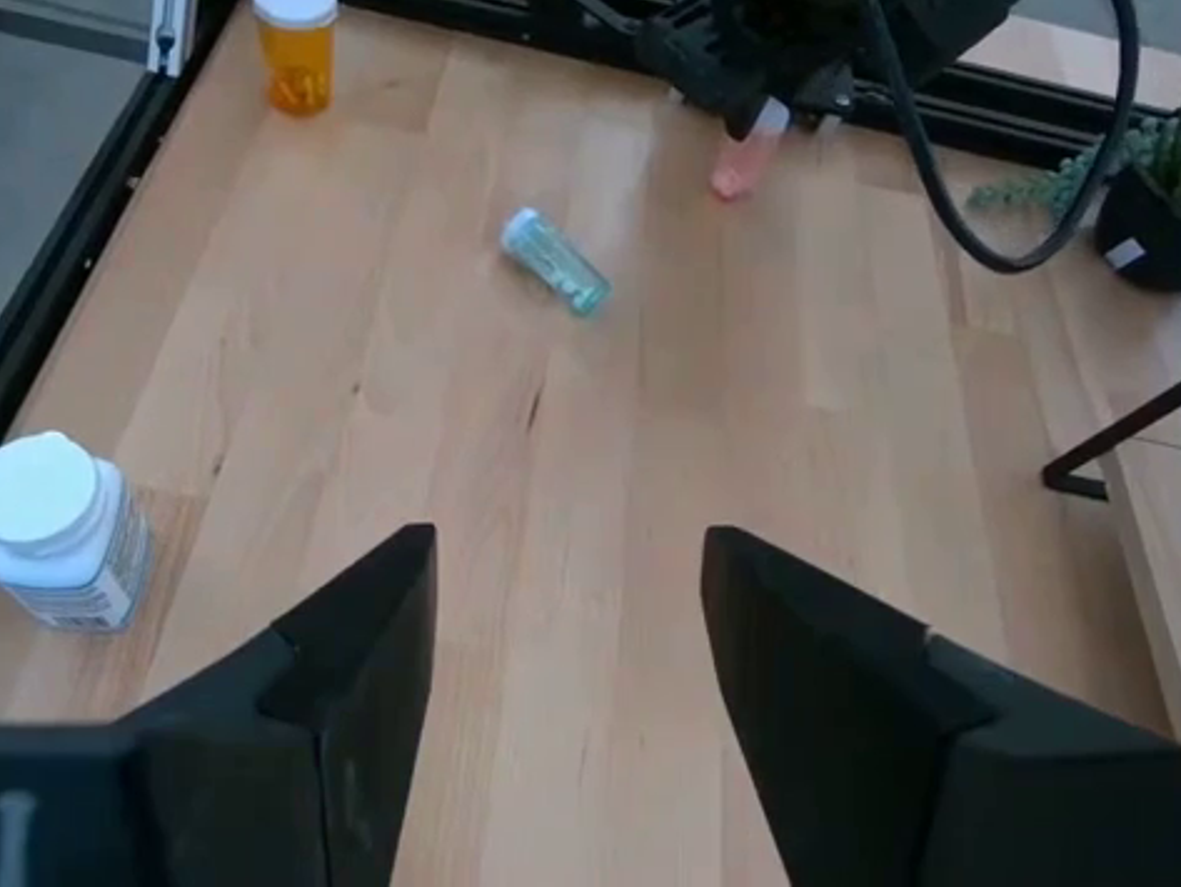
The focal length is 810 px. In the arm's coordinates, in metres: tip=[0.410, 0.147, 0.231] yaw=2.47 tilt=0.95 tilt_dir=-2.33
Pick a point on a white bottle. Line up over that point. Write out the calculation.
White bottle: at (58, 530)
Where the gripper would land: (444, 822)
Error right in the picture ≈ -0.133 m
Error up in the picture ≈ 0.071 m
Picture right, in the arm's axes = (cos(yaw), sin(yaw)) = (cos(2.47), sin(2.47)) = (-0.783, 0.622)
Picture up, in the arm's axes = (-sin(yaw), cos(yaw)) = (-0.622, -0.783)
Move = error right * picture right + error up * picture up = -0.133 * (-0.783, 0.622) + 0.071 * (-0.622, -0.783) = (0.060, -0.138) m
Target = tip + move = (0.410, 0.147) + (0.060, -0.138) = (0.470, 0.009) m
Length of the move = sqrt(0.060^2 + (-0.138)^2) = 0.150 m
Lined up to begin with (within 0.02 m)? 0.150 >= 0.02, so no
